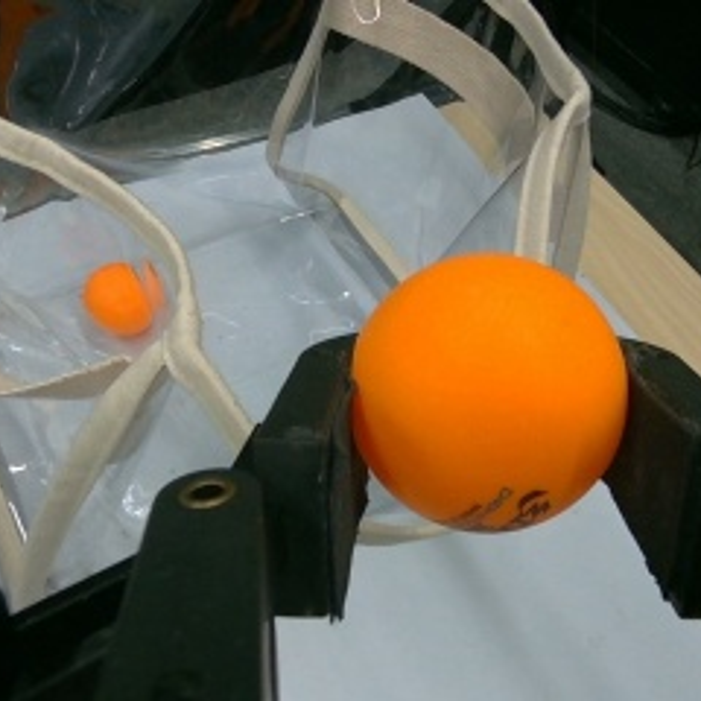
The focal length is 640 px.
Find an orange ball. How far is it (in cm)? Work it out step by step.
Position in the image: (124, 299)
Opposite edges: (120, 263), (125, 333)
Apparent size = sqrt((125 - 120)^2 + (333 - 263)^2) = 70 px
Real size ≈ 3.8 cm
Depth = focal length * real size / apparent size = 640 * 3.8 / 70 = 34.7 cm
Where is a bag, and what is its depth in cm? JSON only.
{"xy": [422, 162], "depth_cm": 46.2}
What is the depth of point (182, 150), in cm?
38.1
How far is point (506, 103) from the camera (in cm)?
27.6
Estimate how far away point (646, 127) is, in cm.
153.8
